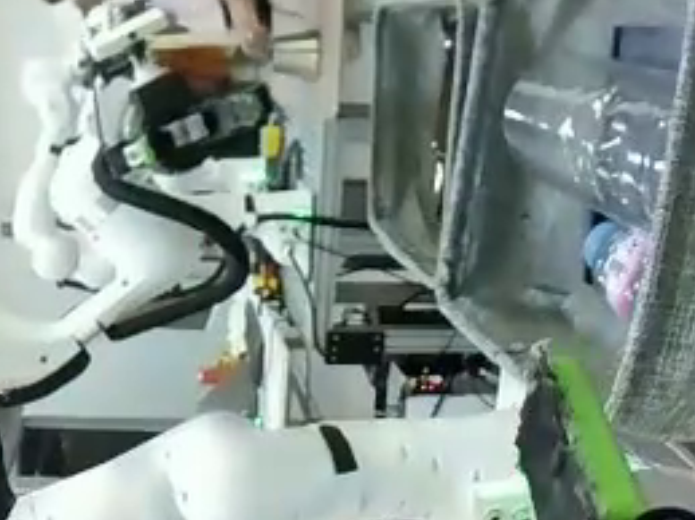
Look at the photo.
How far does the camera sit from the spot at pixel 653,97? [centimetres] 52.9cm
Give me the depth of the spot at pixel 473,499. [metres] 0.973m
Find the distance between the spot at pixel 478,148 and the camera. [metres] 0.630m
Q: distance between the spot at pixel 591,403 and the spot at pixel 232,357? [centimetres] 330.1cm
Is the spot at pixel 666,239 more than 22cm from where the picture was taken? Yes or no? yes
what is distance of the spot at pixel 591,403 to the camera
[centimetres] 13.6cm
